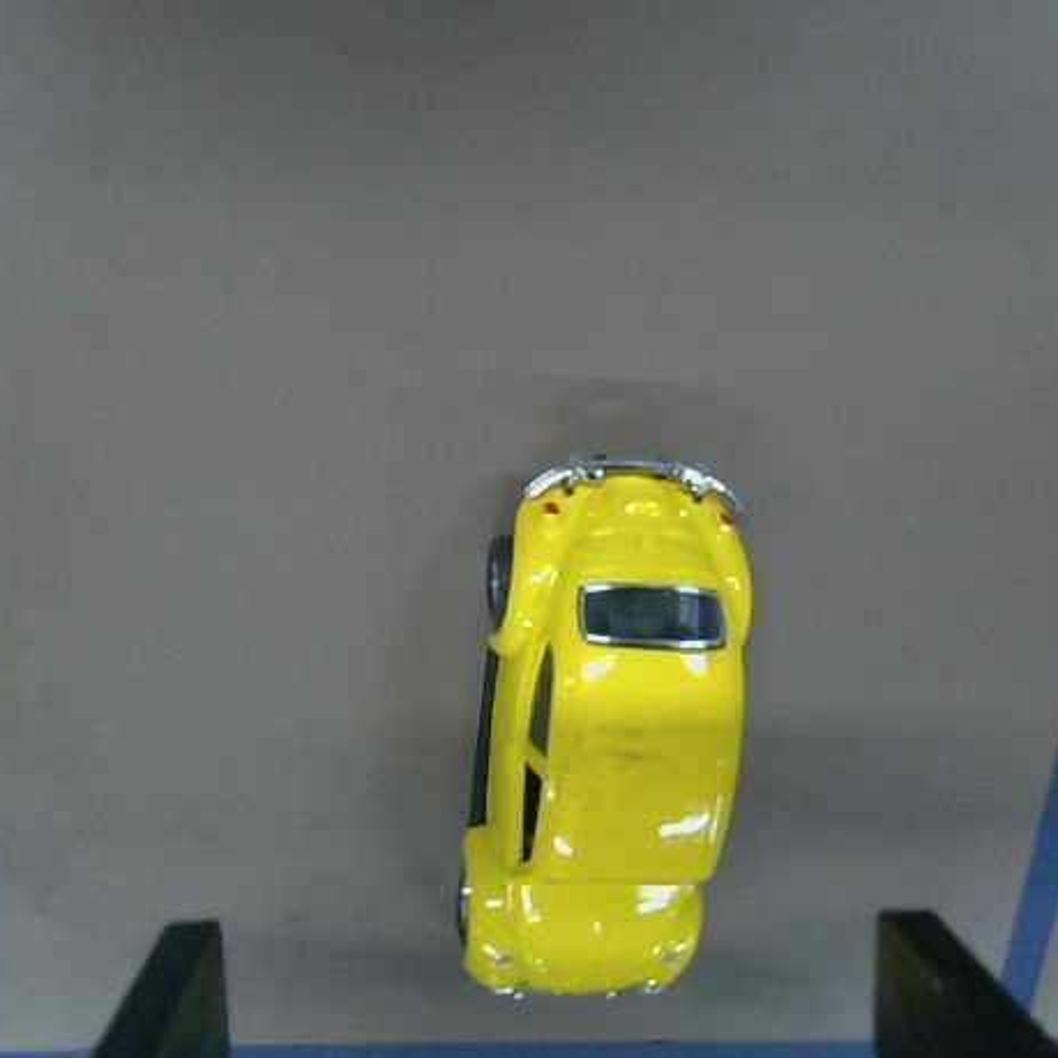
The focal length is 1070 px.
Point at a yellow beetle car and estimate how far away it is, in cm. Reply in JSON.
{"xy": [621, 582], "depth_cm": 18.8}
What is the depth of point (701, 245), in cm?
20.1
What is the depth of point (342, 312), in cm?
19.6
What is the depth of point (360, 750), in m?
0.219
